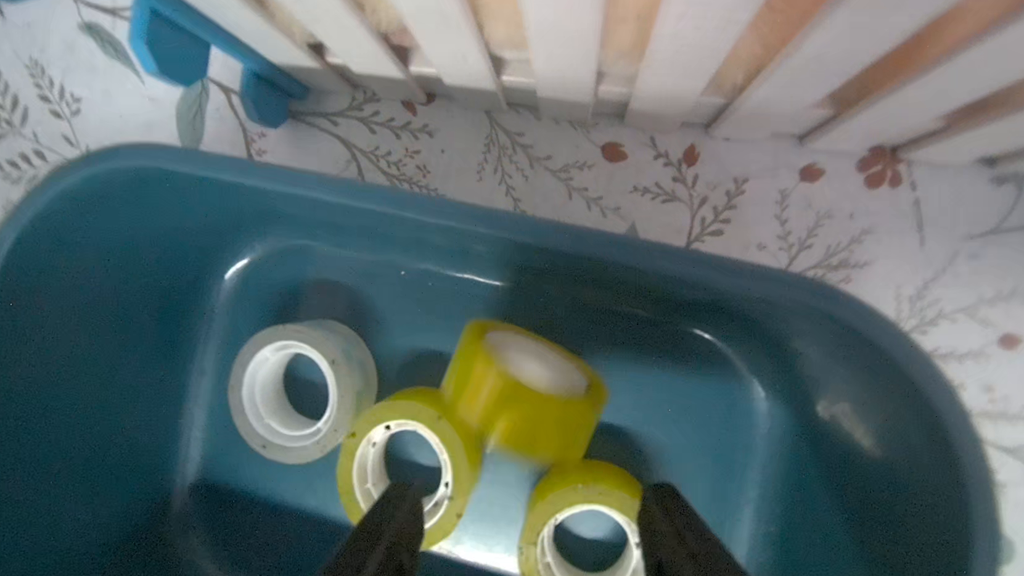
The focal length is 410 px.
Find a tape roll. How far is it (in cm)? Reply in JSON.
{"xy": [293, 438], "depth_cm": 14.8}
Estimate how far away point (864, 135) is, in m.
0.13
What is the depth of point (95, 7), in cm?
18.2
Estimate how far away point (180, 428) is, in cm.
16.4
